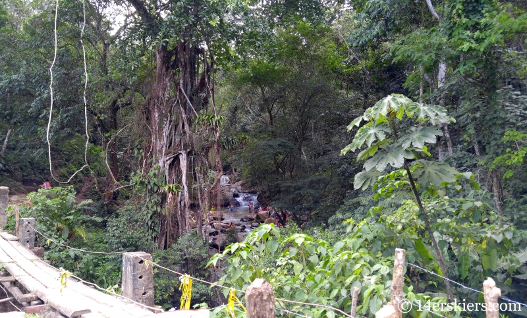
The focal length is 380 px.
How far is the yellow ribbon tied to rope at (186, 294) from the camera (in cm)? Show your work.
Opposite edges: (186, 274), (185, 309)
Physical size ~ 33.8 cm
Size in the image = sqrt((186 - 185)**2 + (309 - 274)**2) = 35 px
Depth = focal length * physical size / size in the image = 380 * 33.8 / 35 = 367.0 cm
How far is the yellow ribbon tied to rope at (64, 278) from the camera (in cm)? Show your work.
Opposite edges: (69, 271), (60, 291)
Physical size ~ 26.4 cm
Size in the image = sqrt((69 - 60)**2 + (291 - 271)**2) = 22 px
Depth = focal length * physical size / size in the image = 380 * 26.4 / 22 = 456.0 cm
